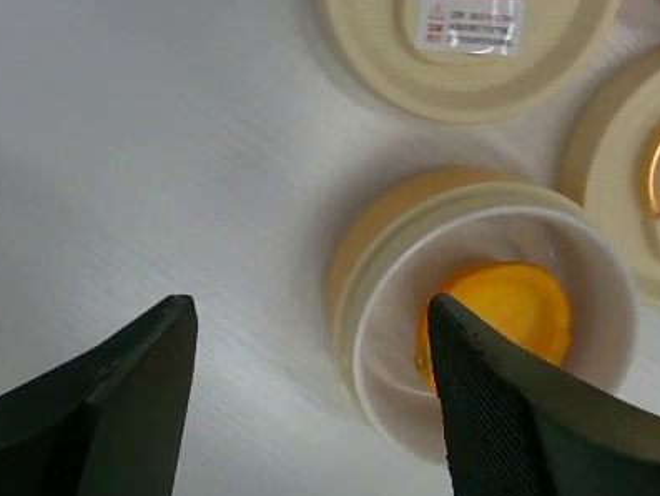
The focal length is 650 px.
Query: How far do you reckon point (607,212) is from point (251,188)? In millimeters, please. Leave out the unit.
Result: 147
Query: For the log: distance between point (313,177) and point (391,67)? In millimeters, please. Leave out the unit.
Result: 54
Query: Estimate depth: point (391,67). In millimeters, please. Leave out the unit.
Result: 239
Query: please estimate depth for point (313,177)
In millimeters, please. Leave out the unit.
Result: 263
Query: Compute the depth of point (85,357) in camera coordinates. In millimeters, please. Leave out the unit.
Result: 104
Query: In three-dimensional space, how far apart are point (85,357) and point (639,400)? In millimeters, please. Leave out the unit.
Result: 299
